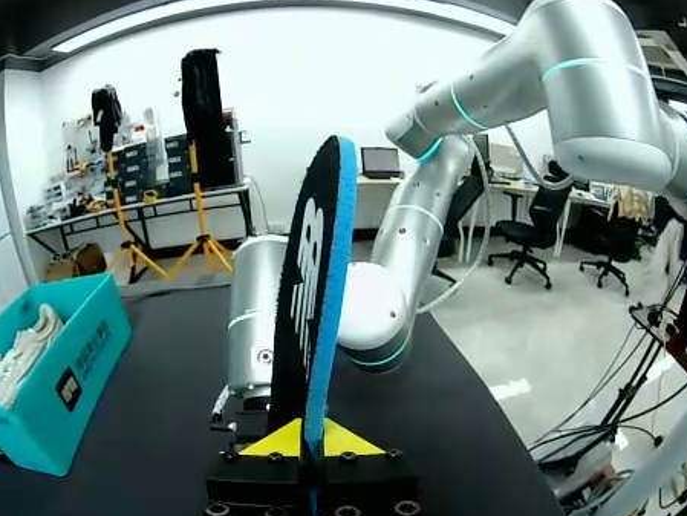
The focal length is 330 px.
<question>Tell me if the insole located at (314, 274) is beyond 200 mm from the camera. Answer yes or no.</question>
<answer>No.</answer>
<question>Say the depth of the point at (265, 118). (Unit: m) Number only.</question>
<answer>2.712</answer>
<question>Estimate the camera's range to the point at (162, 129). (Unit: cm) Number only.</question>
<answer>253.1</answer>
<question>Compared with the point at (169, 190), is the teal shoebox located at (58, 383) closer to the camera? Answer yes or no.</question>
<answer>Yes.</answer>
